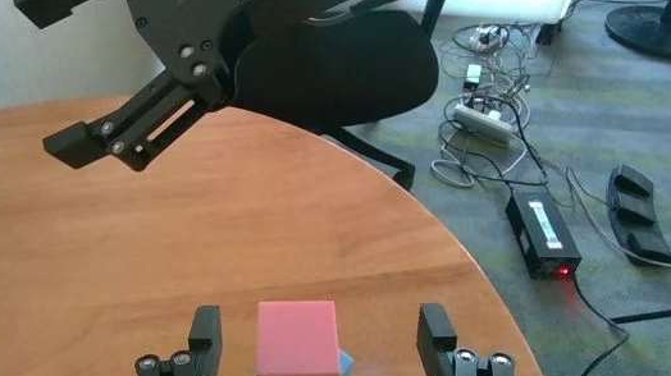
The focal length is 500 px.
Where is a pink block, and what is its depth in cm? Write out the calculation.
Pixel: (299, 349)
Opposite edges: (258, 354), (338, 354)
Span in pixels = 338 - 258 = 80 px
True span: about 2.9 cm
Depth = focal length * true span / span in pixels = 500 * 2.9 / 80 = 18.1 cm
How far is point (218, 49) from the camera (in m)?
0.191
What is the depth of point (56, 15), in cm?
23.5
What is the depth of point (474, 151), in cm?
154.9
